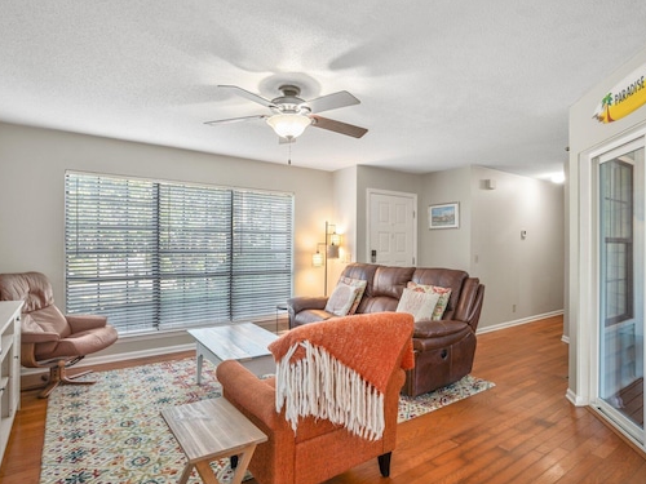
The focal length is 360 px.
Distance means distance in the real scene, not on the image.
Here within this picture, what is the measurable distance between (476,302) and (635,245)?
4.27ft

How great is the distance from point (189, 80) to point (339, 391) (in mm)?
2352

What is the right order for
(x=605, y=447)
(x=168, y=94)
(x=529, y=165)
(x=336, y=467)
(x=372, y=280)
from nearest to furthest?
(x=336, y=467) < (x=605, y=447) < (x=168, y=94) < (x=372, y=280) < (x=529, y=165)

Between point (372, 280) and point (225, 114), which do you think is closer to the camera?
point (225, 114)

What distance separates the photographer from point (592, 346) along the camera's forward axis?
9.38 ft

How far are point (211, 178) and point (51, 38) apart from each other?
2.67 meters

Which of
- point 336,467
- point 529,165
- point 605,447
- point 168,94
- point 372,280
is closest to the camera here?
point 336,467

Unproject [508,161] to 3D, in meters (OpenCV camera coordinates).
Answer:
(2.59, -1.11, 5.02)

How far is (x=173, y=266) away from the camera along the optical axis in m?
4.54

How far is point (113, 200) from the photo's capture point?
4.22 metres

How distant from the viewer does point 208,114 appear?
11.0 ft

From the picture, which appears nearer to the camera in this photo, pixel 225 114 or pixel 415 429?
pixel 415 429

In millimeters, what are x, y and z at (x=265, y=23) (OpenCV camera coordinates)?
(-303, -1163, 1976)

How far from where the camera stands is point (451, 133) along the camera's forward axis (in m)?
3.82

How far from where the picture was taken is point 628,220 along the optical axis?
2.55 meters

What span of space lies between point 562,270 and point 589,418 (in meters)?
4.58

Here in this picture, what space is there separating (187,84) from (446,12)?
1844 millimetres

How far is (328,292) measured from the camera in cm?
583

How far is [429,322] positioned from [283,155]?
9.53 ft

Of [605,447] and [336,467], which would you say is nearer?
[336,467]

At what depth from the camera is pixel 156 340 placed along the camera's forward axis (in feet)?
14.5

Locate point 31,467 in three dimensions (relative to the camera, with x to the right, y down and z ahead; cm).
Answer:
(-172, 134, 219)

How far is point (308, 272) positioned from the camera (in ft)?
18.4
